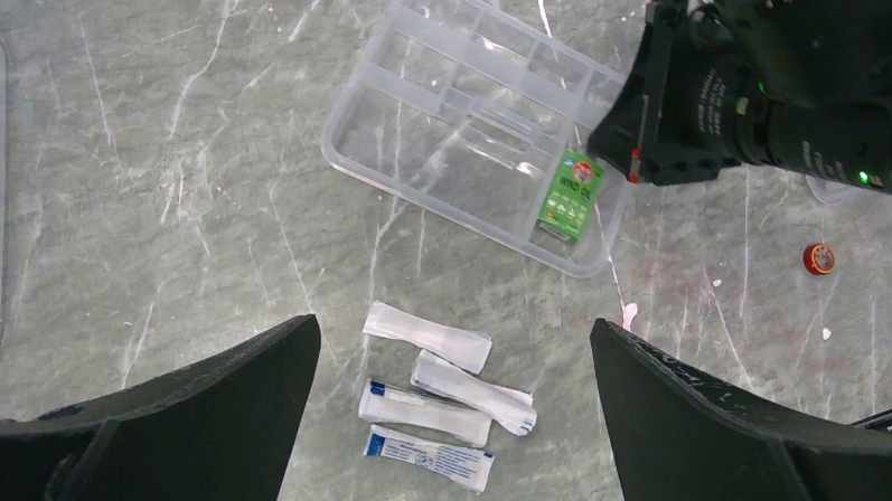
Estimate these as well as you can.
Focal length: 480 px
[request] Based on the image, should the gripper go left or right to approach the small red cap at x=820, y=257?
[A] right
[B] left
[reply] [A]
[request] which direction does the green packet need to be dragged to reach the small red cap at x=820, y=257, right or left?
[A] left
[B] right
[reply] [B]
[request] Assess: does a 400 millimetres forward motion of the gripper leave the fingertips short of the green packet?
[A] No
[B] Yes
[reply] [A]
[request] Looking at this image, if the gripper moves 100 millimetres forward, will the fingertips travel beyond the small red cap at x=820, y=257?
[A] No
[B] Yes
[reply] [A]
